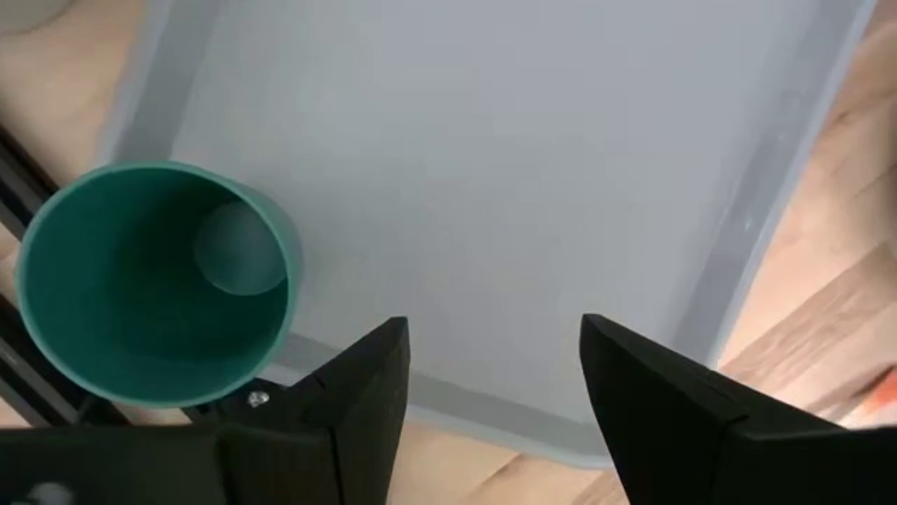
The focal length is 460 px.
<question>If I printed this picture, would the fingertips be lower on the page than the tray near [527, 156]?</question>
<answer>Yes.</answer>
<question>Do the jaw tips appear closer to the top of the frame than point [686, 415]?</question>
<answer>Yes.</answer>
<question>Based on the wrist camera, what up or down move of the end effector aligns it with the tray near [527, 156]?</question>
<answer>2.0 cm up.</answer>
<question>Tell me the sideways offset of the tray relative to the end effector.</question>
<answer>3.3 cm to the right.</answer>
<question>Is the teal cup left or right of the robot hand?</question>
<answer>Left.</answer>
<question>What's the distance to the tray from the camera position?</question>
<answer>About 26.4 cm.</answer>
